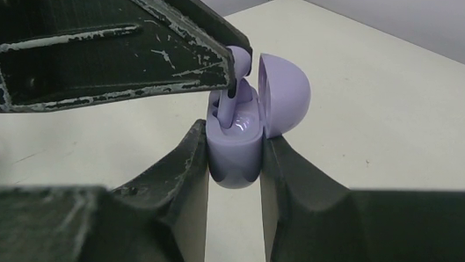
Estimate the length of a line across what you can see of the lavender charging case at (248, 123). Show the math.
Actual span ≈ 5.0 cm
Endpoints: (223, 185), (277, 57)
Span in the image = √((277 − 223)² + (185 − 57)²) = 139 px
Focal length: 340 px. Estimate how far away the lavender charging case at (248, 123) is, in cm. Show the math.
Distance from the camera = focal length × actual span / span in the image = 340 × 5.0 / 139 = 12.2 cm
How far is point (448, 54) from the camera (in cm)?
60.1
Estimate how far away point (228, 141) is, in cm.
11.4
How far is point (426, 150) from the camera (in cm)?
41.4
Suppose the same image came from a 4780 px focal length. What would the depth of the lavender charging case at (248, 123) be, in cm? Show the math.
Distance from the camera = focal length × actual span / span in the image = 4780 × 5.0 / 139 = 171.9 cm
